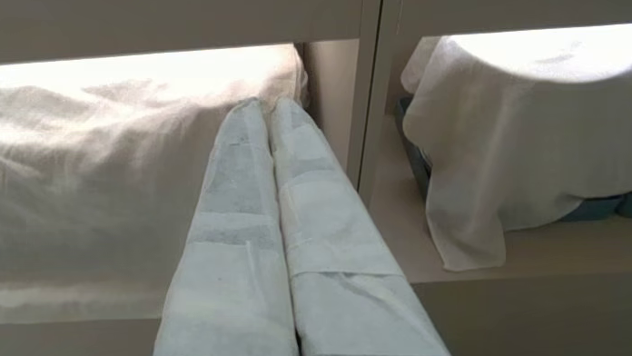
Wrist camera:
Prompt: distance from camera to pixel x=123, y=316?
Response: 31.5 in

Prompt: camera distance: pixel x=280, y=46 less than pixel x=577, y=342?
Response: yes

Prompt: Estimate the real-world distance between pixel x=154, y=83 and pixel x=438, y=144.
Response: 16.3 in

